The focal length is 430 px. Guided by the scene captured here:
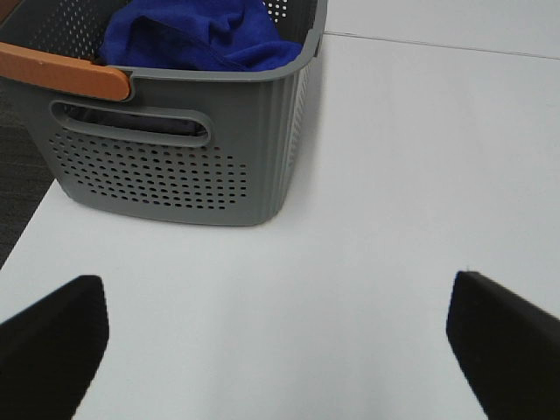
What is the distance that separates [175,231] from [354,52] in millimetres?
400

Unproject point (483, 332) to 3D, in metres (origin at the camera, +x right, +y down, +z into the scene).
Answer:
(0.049, 0.034, 0.105)

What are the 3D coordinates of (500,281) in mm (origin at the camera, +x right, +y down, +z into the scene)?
(210, 85, 411)

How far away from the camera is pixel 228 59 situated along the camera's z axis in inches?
18.14

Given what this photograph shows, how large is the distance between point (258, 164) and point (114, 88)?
12.4cm

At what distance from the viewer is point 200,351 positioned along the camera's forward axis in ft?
1.163

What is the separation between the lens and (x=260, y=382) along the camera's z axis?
1.120ft

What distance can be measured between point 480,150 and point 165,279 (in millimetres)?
395

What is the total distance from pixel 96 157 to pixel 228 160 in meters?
0.111

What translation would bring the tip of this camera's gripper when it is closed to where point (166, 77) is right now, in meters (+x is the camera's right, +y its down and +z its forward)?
(-0.071, -0.104, 0.156)

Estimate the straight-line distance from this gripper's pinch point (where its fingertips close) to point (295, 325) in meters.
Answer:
0.266

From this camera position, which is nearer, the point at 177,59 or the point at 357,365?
the point at 357,365

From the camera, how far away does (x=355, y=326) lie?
375 millimetres

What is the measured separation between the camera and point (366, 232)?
1.443ft

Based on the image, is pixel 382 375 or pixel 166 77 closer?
pixel 166 77

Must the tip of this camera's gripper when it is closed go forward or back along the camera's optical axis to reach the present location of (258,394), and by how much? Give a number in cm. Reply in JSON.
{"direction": "forward", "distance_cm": 21.5}

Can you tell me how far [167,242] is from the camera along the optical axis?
41.8 cm

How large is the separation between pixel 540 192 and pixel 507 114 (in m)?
0.136

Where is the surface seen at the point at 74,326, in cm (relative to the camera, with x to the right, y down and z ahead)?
(-4.8, 3.2, 10.2)

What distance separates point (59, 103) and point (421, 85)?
469mm

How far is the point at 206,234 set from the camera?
1.400 feet

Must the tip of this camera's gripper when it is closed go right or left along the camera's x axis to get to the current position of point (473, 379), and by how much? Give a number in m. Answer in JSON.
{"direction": "right", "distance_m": 0.050}

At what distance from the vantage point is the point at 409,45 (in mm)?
672

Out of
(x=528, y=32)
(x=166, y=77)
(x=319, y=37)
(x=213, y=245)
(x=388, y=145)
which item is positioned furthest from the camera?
(x=528, y=32)

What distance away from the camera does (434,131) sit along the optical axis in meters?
0.546

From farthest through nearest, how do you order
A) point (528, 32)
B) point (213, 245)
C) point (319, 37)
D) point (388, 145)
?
point (528, 32), point (388, 145), point (213, 245), point (319, 37)

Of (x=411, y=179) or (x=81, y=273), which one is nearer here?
(x=81, y=273)
